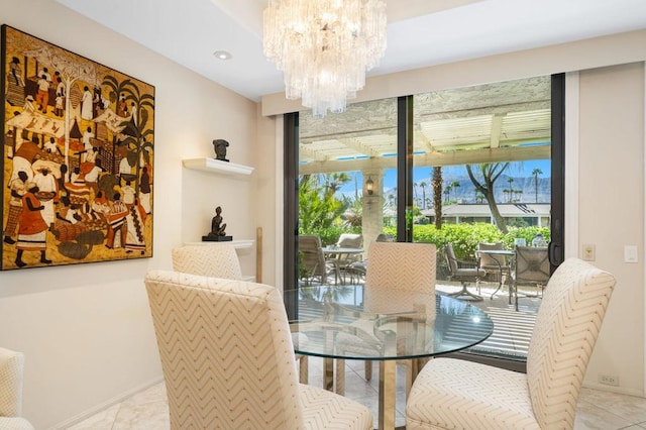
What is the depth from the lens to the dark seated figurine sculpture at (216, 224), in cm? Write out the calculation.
Opposite edges: (218, 206), (218, 242)
True span across the line of sight ≈ 31.4 cm
Apparent span = 242 - 206 = 36 px
Focal length ≈ 370 px
Depth = focal length · true span / apparent span = 370 · 31.4 / 36 = 322.7 cm
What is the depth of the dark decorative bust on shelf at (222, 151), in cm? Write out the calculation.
Opposite edges: (221, 138), (221, 160)
True span across the line of sight ≈ 19.1 cm
Apparent span = 160 - 138 = 22 px
Depth = focal length · true span / apparent span = 370 · 19.1 / 22 = 321.2 cm
